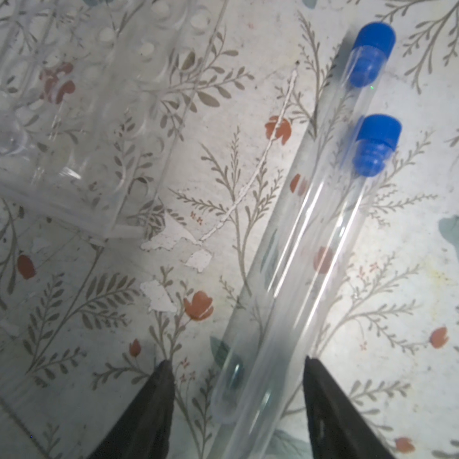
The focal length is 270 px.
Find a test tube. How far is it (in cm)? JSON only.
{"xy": [323, 158], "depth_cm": 11.7}
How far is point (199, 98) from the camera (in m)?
0.121
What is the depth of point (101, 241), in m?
0.119
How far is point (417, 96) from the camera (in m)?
0.118
